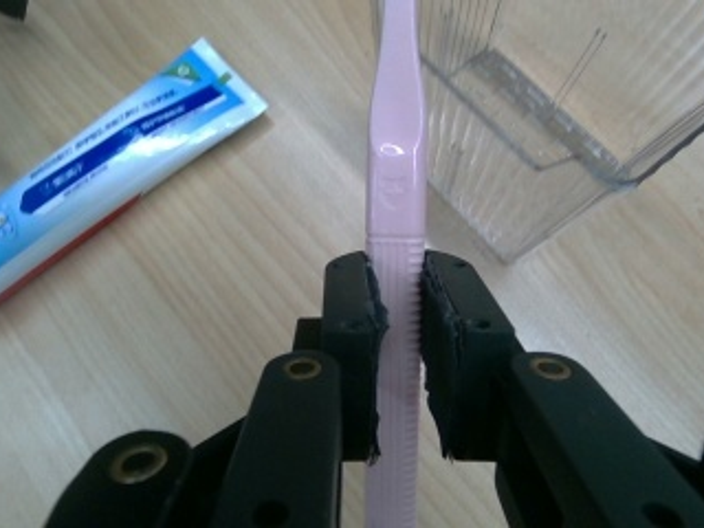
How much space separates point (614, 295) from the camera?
22.1 cm

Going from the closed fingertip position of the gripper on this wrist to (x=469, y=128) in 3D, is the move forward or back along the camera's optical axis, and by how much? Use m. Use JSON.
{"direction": "forward", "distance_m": 0.051}

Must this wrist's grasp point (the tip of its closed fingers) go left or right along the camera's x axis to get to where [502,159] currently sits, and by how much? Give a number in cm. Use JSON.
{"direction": "right", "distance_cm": 4.1}

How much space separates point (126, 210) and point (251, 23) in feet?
0.418

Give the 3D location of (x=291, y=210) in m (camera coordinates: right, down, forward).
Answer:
(-0.031, -0.027, 0.242)

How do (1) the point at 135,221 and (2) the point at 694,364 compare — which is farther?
(1) the point at 135,221

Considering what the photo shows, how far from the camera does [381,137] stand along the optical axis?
9.1 cm

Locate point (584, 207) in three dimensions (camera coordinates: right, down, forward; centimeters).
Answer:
(6.9, -1.7, 14.2)

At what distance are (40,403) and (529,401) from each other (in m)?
0.241

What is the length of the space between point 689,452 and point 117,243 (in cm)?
28.3

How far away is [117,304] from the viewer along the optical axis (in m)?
0.236

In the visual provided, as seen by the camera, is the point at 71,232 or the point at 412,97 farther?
the point at 71,232

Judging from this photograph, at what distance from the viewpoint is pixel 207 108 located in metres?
0.243

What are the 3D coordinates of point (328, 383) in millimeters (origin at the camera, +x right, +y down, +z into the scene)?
(-3, 17, 67)

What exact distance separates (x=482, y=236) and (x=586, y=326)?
0.063m

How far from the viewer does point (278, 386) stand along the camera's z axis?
0.217 feet

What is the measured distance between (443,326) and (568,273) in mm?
168

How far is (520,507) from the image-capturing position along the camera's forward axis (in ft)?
0.222

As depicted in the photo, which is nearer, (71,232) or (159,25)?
(71,232)

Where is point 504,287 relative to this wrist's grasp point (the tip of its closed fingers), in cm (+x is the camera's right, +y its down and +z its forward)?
(6.3, 0.4, 11.3)

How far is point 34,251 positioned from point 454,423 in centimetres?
22.1

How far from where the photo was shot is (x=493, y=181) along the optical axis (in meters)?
0.175

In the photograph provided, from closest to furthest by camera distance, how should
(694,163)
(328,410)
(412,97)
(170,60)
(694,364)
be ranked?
(328,410), (412,97), (694,364), (694,163), (170,60)

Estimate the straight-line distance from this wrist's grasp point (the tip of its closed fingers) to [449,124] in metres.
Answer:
0.088

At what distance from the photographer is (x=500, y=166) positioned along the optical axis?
6.39 inches

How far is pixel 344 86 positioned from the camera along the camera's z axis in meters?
0.258

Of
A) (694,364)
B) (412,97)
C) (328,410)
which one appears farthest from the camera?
(694,364)
